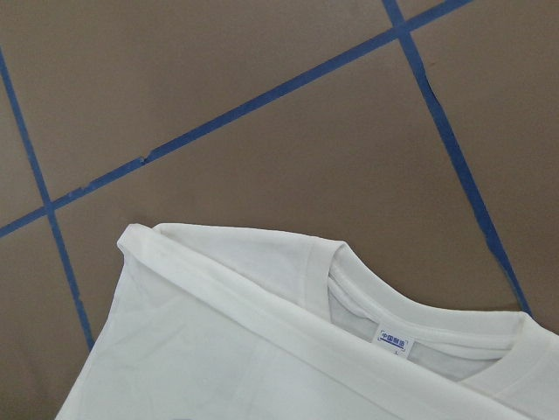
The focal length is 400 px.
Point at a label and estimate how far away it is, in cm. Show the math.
Position in the image: (389, 339)
Opposite edges: (388, 350), (398, 331)
Apparent size = √((398 − 388)² + (350 − 331)²) = 21 px
True size ≈ 1.8 cm
Distance = focal length × true size / apparent size = 400 × 1.8 / 21 = 34.3 cm
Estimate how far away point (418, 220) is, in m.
0.328
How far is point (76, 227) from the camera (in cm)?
41.7
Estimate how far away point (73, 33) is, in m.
0.423
